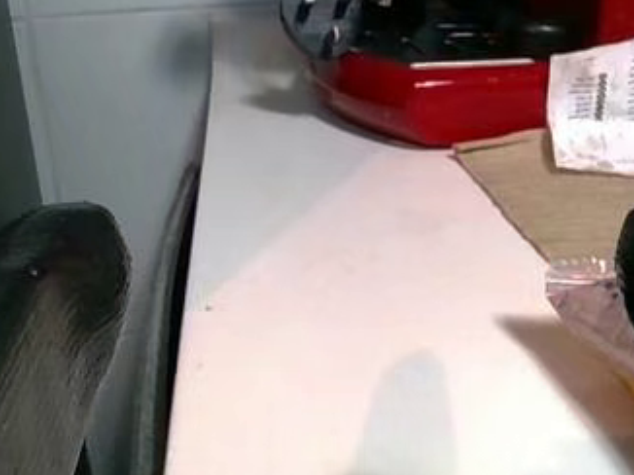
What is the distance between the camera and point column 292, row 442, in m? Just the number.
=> 0.200
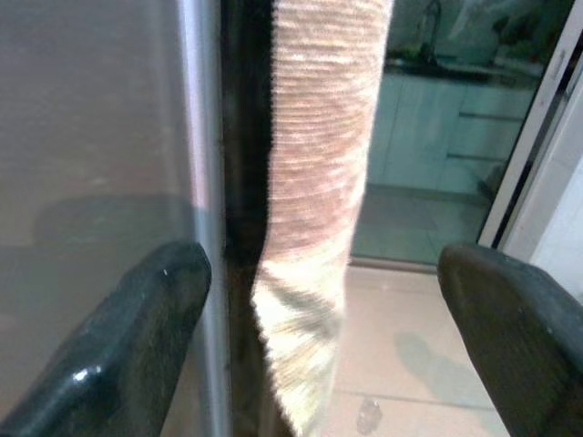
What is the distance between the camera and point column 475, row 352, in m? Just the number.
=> 0.085
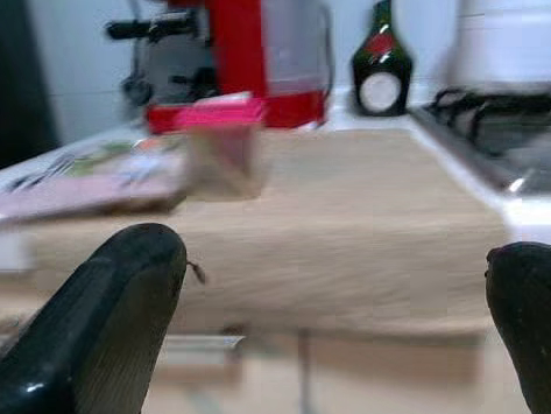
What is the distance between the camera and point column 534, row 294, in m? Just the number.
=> 0.080
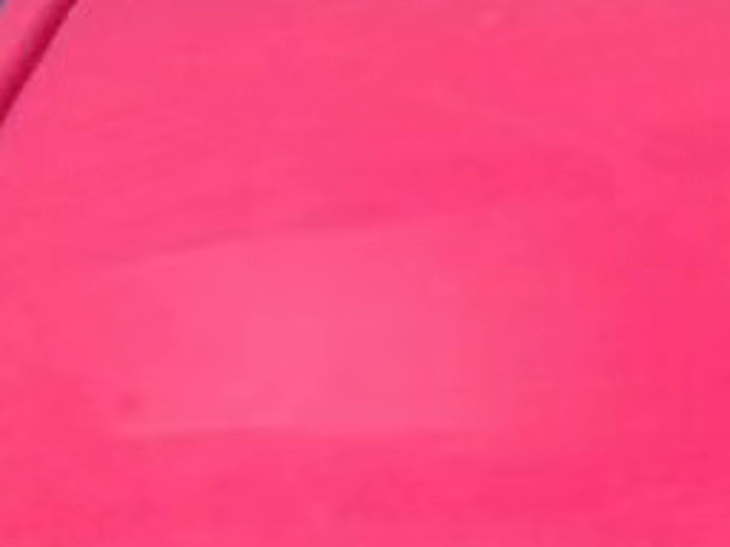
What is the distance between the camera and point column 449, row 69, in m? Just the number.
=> 0.069
